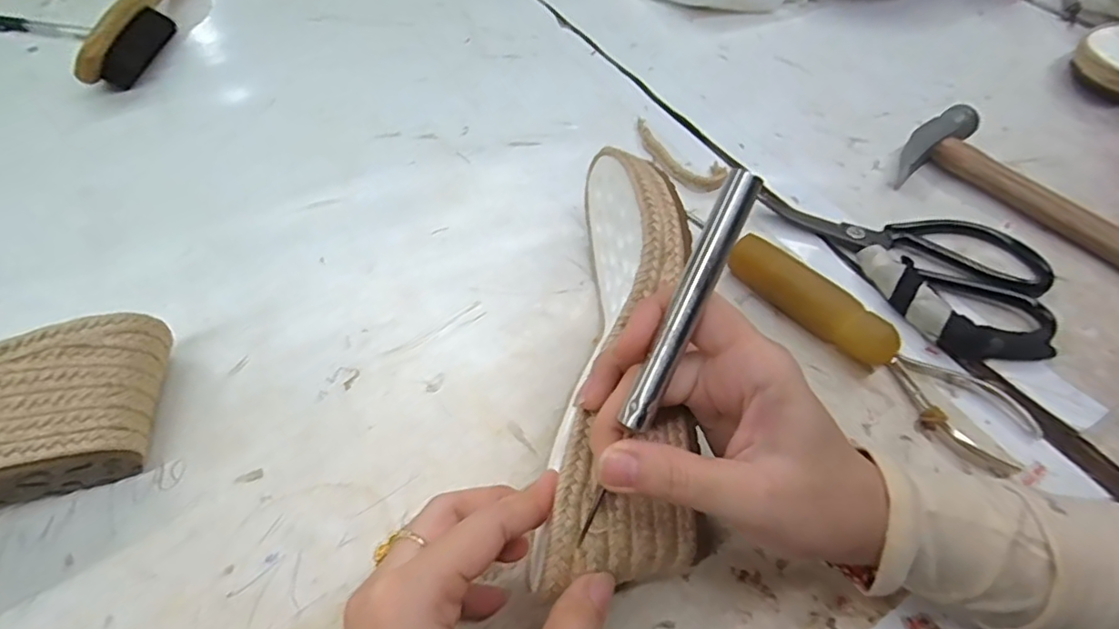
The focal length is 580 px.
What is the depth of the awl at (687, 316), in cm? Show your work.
Opposite edges: (749, 171), (628, 431)
Physical span ~ 10.6 cm
Apparent span = sqrt((749 - 628)**2 + (431 - 171)**2) = 287 px
Depth = focal length * physical span / apparent span = 580 * 10.6 / 287 = 21.4 cm
